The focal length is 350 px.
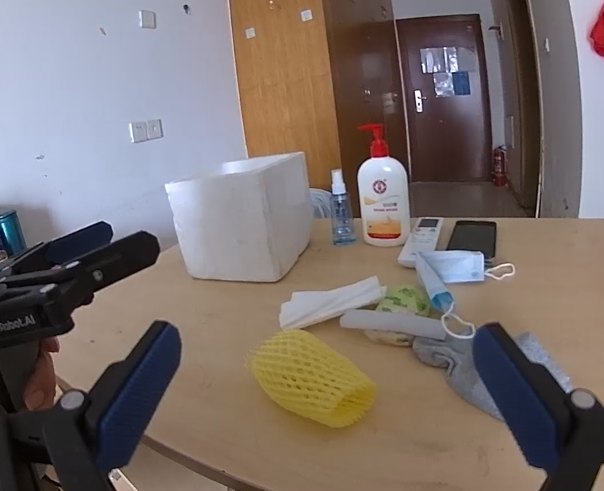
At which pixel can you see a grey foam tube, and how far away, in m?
(393, 323), 0.331 m

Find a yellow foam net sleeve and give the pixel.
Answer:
(312, 376)

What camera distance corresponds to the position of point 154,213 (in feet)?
4.770

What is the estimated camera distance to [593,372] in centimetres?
21.8

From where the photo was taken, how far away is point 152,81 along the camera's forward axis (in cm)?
134.6

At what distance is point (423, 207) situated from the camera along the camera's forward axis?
316.2cm

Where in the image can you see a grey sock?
(474, 366)

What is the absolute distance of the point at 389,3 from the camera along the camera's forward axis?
325.5cm

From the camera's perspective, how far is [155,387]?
3.56 inches

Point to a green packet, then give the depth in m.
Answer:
(404, 298), 0.359 m

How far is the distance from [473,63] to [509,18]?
3.832 feet

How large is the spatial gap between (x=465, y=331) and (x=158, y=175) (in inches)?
57.02

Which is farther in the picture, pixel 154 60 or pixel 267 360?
pixel 154 60

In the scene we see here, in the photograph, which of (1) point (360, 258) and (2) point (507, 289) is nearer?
(2) point (507, 289)

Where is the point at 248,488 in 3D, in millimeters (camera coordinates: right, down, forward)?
(-42, 179, 210)

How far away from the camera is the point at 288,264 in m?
0.534

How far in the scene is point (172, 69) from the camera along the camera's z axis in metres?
1.441

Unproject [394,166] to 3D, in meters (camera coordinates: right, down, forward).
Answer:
(0.142, -0.121, 0.519)

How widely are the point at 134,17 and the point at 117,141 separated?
0.572 metres

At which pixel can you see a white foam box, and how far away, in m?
(243, 226), 0.484 m

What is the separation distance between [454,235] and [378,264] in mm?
144

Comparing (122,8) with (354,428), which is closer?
(354,428)
